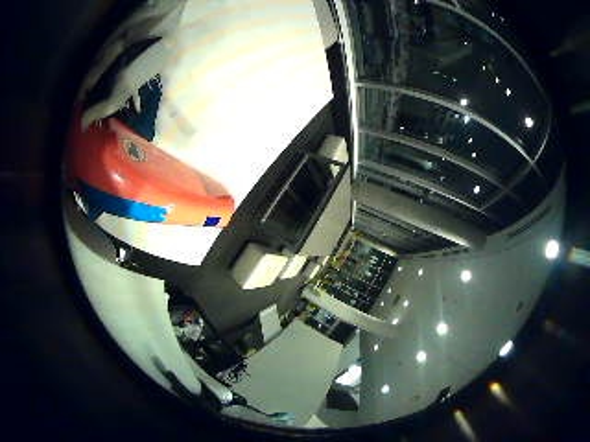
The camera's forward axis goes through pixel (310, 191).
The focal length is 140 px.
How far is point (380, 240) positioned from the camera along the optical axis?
532.3 cm

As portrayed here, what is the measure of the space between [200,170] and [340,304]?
5817 millimetres

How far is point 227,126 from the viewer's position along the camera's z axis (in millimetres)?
311

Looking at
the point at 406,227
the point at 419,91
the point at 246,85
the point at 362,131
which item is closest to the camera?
the point at 246,85

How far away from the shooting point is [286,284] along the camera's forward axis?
278.0 centimetres

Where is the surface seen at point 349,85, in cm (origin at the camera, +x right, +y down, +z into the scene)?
(48.5, -129.4, 163.7)

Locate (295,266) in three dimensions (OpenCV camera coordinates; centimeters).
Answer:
(-30.9, 148.7, 218.2)

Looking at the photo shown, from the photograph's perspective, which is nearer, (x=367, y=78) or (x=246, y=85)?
(x=246, y=85)

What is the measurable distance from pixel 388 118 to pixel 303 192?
2.204 m

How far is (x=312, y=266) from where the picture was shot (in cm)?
356.9

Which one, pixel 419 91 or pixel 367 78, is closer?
pixel 419 91

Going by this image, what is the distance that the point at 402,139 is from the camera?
83.89 inches

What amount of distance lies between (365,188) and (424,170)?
1.646 meters

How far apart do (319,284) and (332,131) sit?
6.299 metres

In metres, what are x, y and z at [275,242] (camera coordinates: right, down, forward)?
(-0.538, 0.869, 1.837)

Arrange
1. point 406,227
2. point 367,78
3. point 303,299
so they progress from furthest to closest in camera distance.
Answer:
point 303,299, point 406,227, point 367,78

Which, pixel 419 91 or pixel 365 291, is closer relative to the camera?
pixel 419 91

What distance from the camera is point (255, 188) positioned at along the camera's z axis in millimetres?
1252

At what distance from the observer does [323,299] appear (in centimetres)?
404.2

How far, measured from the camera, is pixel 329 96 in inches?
25.94

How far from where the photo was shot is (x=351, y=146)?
255.3 centimetres

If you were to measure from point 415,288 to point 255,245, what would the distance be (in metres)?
4.954

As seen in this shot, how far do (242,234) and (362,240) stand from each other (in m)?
5.806
